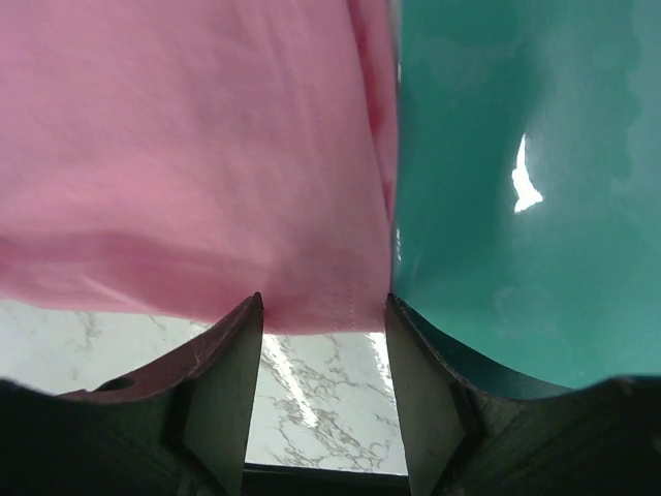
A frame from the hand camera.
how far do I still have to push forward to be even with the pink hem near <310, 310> 0.7 cm
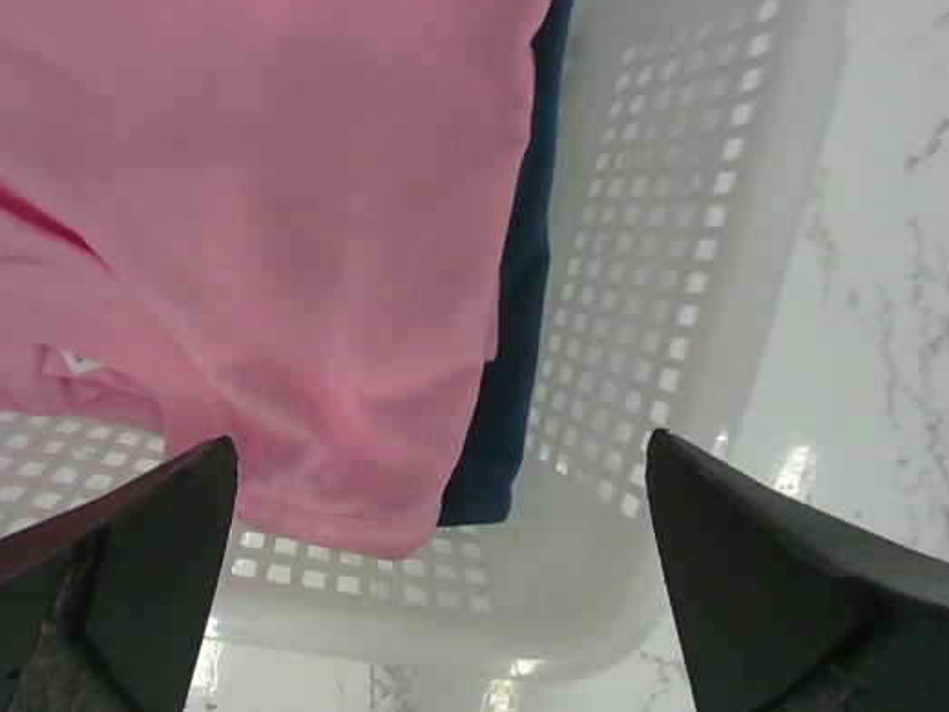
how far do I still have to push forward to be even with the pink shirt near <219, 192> 10.8 cm
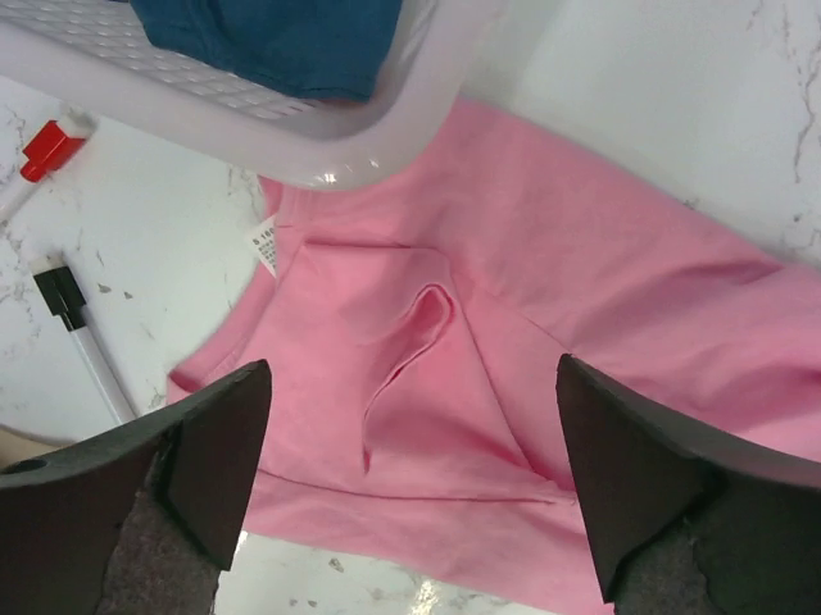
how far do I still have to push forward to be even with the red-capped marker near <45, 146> 13.2 cm
